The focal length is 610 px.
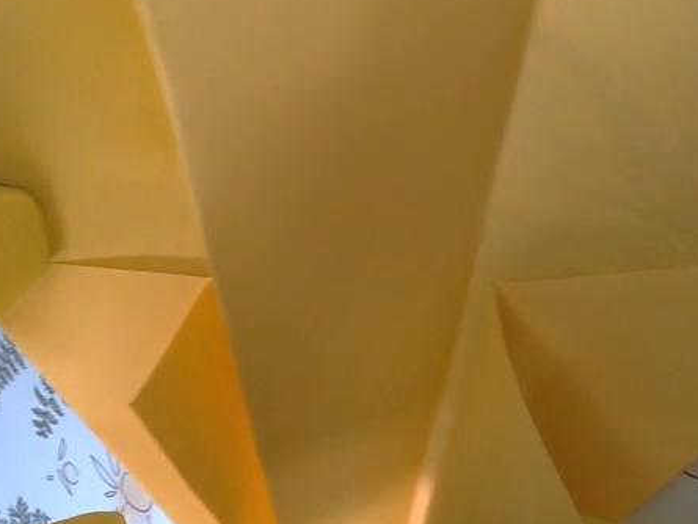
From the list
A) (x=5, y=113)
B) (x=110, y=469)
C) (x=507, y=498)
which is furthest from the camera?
(x=110, y=469)

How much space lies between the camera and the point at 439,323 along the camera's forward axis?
96 mm

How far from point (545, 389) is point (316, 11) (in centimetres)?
6.2

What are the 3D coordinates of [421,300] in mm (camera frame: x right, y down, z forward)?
(11, 6, 95)

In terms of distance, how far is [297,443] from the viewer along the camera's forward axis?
0.102 m

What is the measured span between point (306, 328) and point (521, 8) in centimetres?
5.5

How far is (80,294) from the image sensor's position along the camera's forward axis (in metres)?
0.111

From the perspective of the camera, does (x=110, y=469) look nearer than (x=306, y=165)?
No

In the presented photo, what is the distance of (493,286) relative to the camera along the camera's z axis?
93mm

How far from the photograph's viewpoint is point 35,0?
0.097 meters

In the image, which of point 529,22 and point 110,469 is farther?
point 110,469

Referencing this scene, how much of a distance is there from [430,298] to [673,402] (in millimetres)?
36

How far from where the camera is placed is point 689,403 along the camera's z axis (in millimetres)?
85

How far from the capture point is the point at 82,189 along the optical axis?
0.106 metres

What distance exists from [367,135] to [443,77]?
0.013m

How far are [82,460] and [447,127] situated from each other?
0.410 feet

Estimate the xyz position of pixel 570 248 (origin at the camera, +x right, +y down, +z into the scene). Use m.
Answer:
(0.031, -0.002, 0.090)

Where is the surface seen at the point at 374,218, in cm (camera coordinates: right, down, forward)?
(0.4, -0.6, 9.3)

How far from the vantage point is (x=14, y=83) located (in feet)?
0.330

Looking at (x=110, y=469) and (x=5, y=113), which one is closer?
(x=5, y=113)

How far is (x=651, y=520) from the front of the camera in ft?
0.297

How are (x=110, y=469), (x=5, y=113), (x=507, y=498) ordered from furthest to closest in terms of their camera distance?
(x=110, y=469) > (x=5, y=113) > (x=507, y=498)
